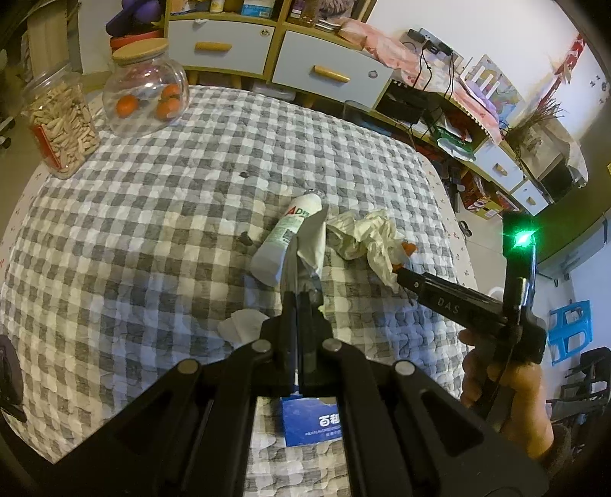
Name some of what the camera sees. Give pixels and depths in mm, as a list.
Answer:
- thin wrapper (311, 244): 139 mm

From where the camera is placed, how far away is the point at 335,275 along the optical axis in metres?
0.246

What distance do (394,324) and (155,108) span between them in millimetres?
427

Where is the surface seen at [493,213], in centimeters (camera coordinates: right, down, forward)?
(111.8, -15.4, 97.8)

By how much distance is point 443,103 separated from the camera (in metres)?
0.764

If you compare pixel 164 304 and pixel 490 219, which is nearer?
pixel 164 304

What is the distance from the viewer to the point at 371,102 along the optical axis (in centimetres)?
67.8

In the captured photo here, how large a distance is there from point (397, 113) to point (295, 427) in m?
0.918

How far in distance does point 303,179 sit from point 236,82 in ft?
2.134

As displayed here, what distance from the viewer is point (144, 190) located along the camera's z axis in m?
0.222

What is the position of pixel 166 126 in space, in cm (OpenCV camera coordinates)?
(-18.7, -16.4, 27.4)

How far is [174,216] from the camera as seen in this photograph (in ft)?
0.718

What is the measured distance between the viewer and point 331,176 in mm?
316

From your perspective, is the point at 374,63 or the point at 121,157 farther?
the point at 374,63

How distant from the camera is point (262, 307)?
0.207m

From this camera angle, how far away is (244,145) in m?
0.291

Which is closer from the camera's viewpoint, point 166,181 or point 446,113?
point 166,181

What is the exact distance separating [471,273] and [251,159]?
40.0 centimetres
